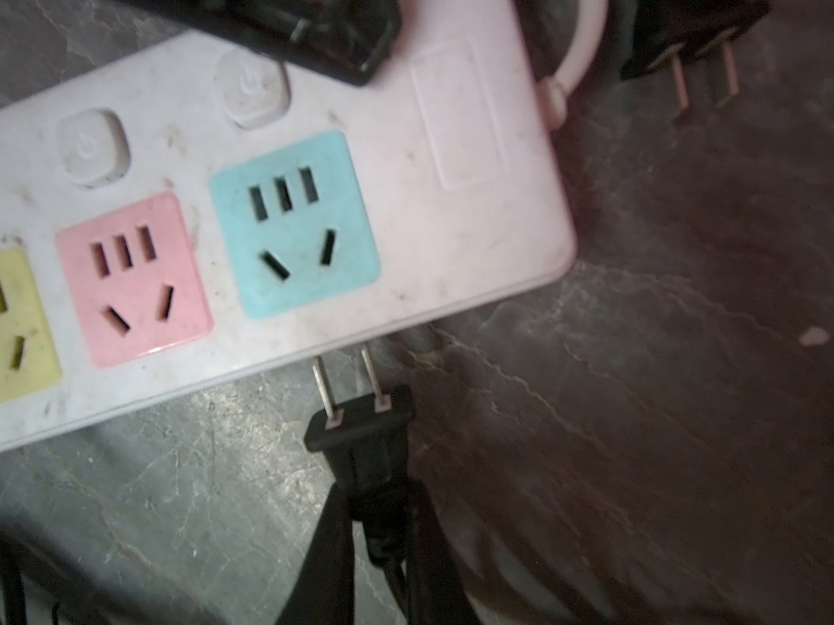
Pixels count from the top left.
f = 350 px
- What depth would a depth sensor at the camera report for the black two-prong plug @ 358,427 (cm)? No need to be exact.
- 8 cm
- Can the hand, opened 6.6 cm, get around the blue socket?
- yes
- Depth of the loose plug @ 685,27 from the viewer (cm)? No need to be exact.
- 9 cm
